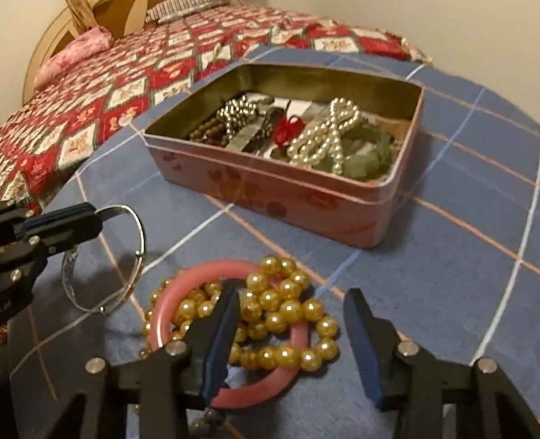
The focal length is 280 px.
Input: Say whether the point at 171,115 sits closer to the lens than the point at 375,305 does.
Output: no
Input: distance camera the point at 175,37
Tell me briefly.
Output: About 805 mm.
Input: Between the point at 197,39 and the point at 264,359, which is at greater depth? Tell me briefly.
Output: Probably the point at 197,39.
Input: Distance between the point at 375,305 and the point at 197,39 please
Tell me briefly.
Output: 846 mm
Input: Roughly how much farther back than the point at 292,224 is the point at 305,85? Answer in a sentence.
Output: That's about 84 mm.
